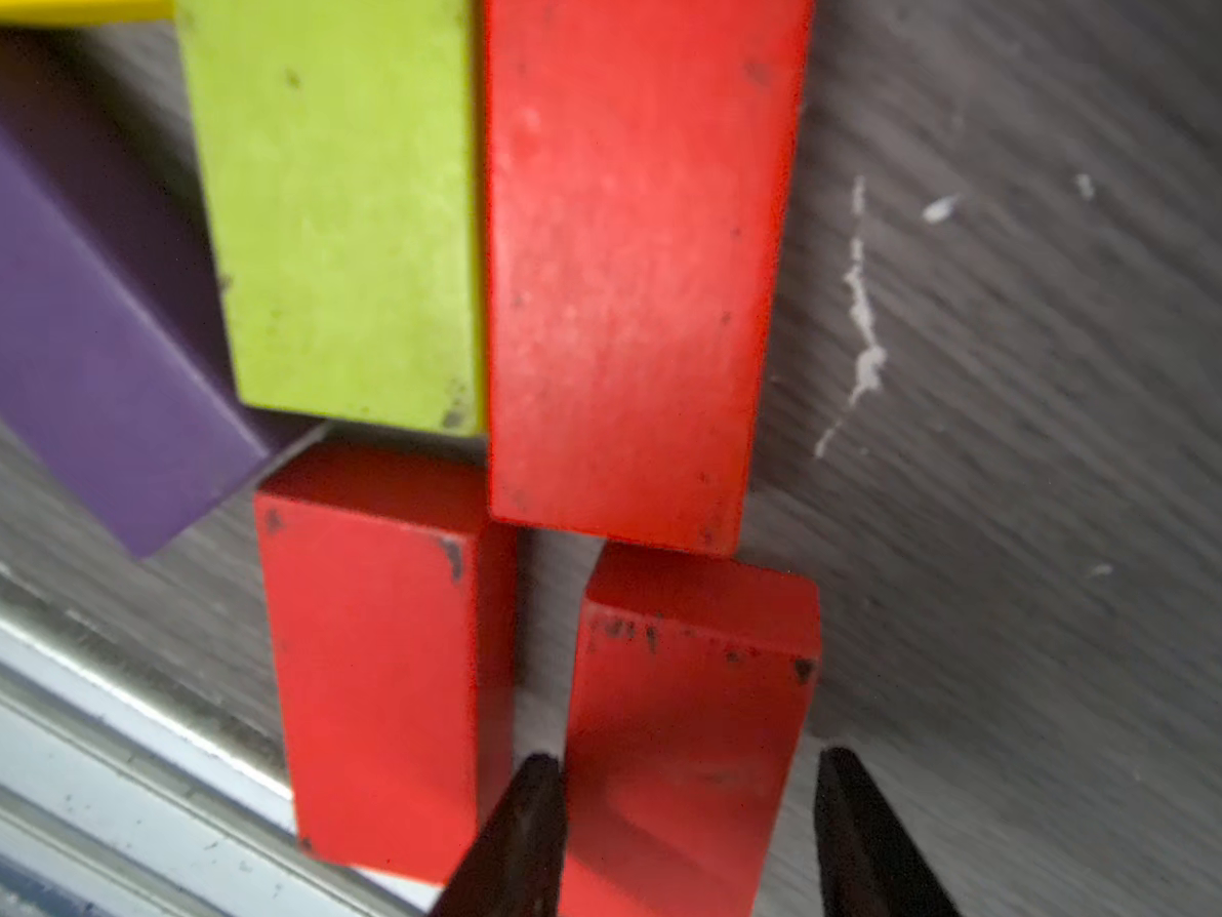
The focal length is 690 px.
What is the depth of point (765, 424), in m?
0.085
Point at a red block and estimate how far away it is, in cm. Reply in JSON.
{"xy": [690, 664], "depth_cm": 8.3}
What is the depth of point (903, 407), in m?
0.081
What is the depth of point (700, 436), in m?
0.071
